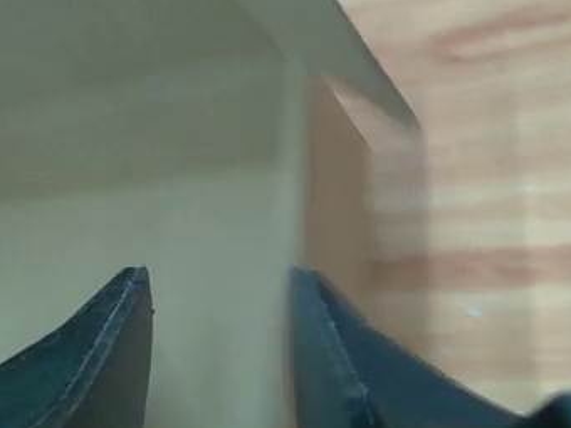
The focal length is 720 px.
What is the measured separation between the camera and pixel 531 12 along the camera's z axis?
0.290 metres

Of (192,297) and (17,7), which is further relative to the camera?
(192,297)

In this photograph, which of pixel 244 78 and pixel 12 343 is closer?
pixel 244 78

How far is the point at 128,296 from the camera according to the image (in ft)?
0.415

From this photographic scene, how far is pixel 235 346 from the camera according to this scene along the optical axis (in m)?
0.268

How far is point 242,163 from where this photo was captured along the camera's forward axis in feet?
0.931

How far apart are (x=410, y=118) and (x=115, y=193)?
129 mm

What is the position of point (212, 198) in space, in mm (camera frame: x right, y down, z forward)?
(-30, -6, 293)

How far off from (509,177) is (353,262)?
69mm

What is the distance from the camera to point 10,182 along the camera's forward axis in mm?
310

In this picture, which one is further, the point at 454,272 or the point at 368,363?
the point at 454,272

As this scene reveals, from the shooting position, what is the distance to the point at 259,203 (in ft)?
0.938

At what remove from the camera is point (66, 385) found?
8.6 centimetres

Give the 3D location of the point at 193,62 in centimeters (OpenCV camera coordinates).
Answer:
(-2.8, -4.6, 21.9)

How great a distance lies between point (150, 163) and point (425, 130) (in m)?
0.110

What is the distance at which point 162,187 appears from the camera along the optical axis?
0.303m

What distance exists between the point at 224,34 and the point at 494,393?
0.145 meters

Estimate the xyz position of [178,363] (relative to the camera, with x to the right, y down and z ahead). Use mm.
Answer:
(-41, 57, 274)

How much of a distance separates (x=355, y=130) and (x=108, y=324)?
0.574 feet

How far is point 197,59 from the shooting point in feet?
0.712

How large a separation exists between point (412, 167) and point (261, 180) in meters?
0.059

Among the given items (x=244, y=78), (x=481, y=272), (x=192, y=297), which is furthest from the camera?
(x=192, y=297)

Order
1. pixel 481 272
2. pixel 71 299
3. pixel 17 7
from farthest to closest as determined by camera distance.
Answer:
pixel 71 299 > pixel 481 272 > pixel 17 7
